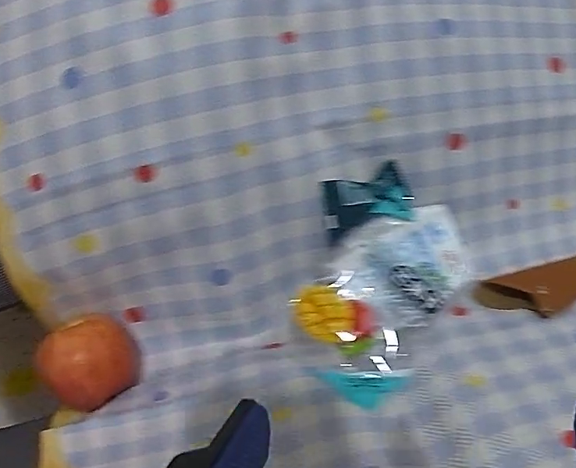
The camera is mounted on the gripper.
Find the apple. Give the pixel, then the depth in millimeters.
x=87, y=358, 327 millimetres

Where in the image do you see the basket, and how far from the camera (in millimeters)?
not in this picture

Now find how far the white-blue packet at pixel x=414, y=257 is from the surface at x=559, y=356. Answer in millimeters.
133

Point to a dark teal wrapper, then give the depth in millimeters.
x=368, y=198, 374 millimetres

